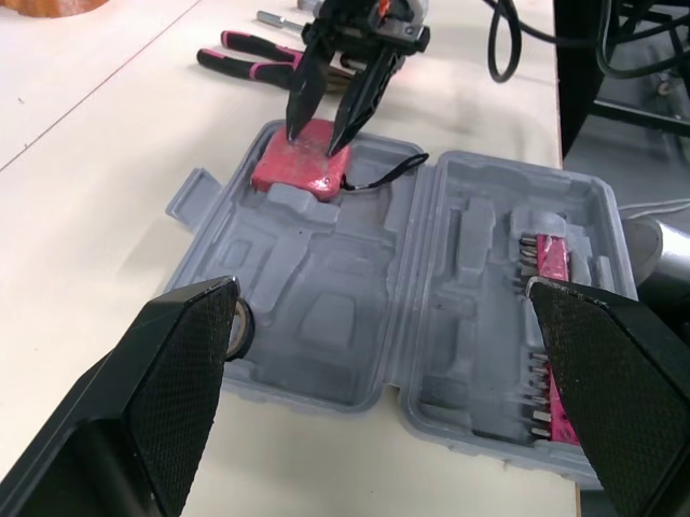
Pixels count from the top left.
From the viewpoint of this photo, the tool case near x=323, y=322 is 23.0 centimetres away.
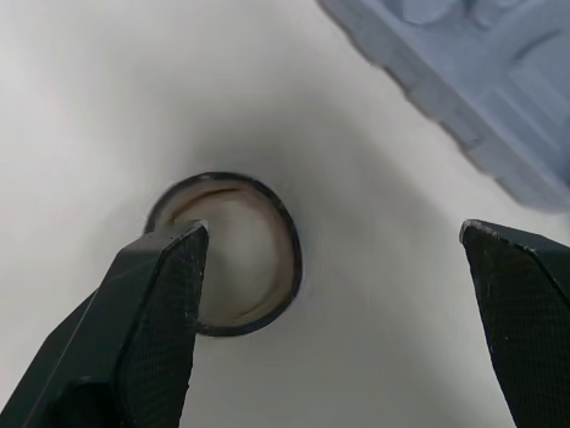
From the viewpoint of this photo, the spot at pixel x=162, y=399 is 7.2 centimetres away.
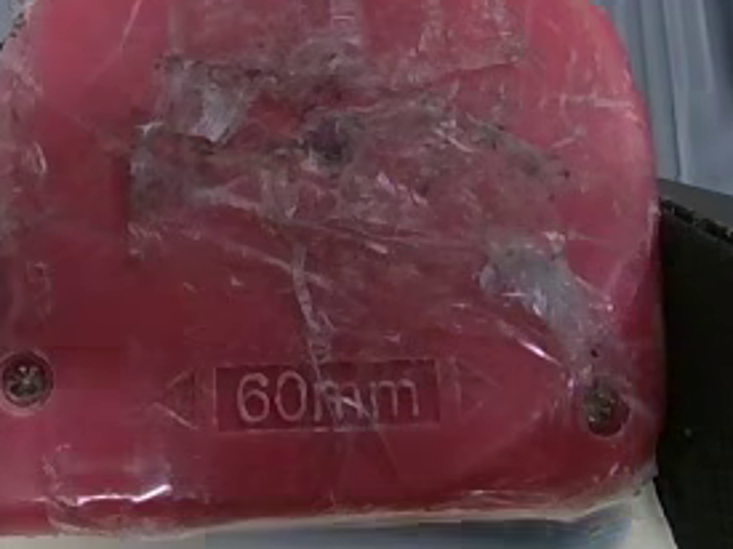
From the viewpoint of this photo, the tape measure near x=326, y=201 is 8.5 centimetres away.
